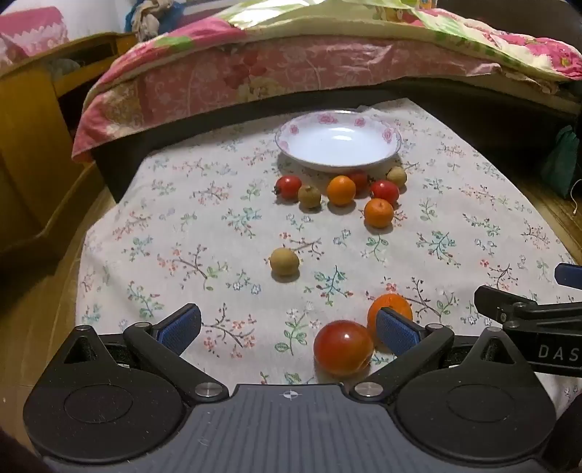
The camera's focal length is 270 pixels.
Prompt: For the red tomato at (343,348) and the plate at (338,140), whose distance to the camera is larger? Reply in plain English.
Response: The plate is further.

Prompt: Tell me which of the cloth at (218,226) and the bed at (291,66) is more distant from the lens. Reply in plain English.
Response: It would be the bed.

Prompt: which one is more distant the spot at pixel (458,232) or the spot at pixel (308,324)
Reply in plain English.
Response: My answer is the spot at pixel (458,232).

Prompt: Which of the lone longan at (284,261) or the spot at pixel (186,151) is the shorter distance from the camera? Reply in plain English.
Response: Pretty sure it's the lone longan at (284,261).

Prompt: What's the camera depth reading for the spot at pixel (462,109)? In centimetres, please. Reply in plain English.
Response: Its depth is about 52.2 centimetres.

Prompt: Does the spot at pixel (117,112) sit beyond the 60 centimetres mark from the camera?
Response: No.

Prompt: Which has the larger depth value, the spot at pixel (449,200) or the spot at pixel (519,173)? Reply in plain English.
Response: My answer is the spot at pixel (519,173).

